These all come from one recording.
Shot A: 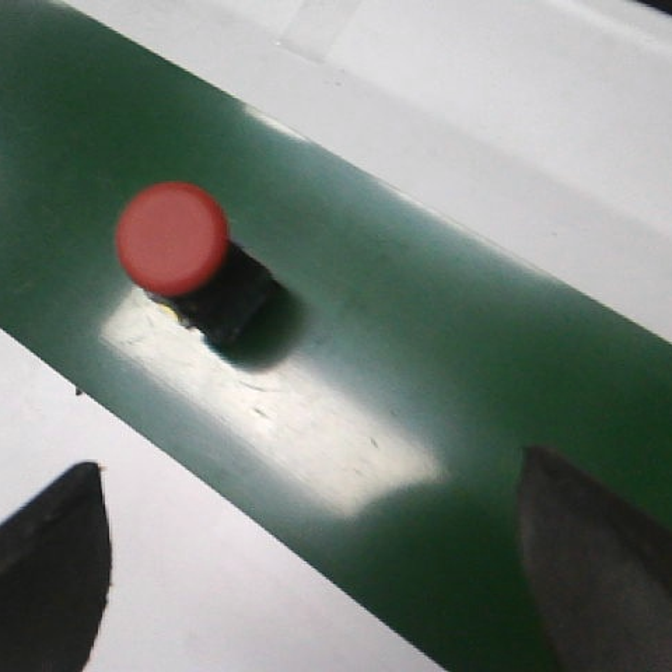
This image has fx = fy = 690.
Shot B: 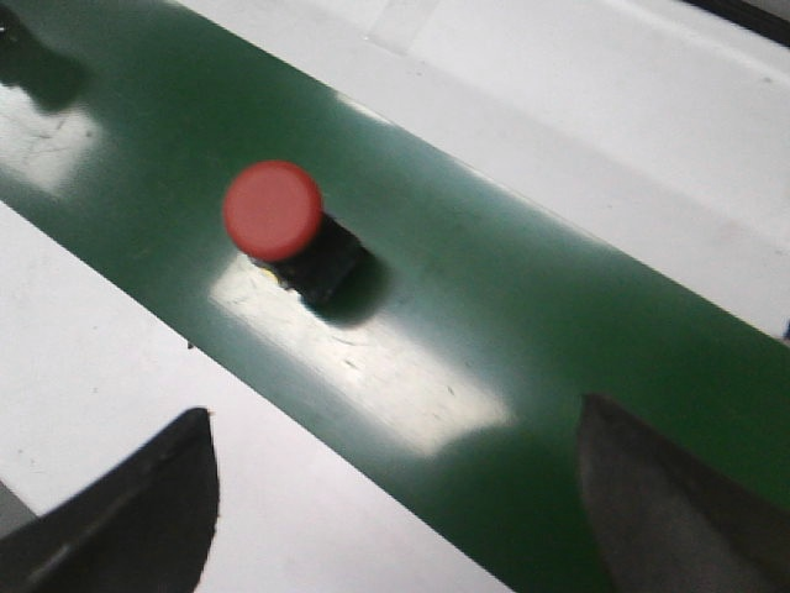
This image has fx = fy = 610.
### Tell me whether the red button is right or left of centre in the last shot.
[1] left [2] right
[1]

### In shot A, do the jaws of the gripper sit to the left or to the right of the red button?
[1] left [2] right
[2]

